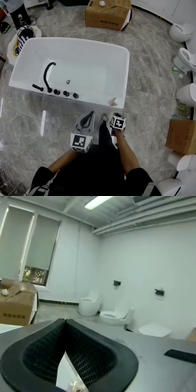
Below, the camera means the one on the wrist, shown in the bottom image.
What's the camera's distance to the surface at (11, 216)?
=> around 185.1 centimetres
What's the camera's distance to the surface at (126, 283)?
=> around 281.9 centimetres
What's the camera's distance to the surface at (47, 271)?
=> around 286.6 centimetres
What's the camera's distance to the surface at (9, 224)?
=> around 188.9 centimetres
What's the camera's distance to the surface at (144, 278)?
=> around 248.4 centimetres
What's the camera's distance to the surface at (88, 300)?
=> around 301.7 centimetres
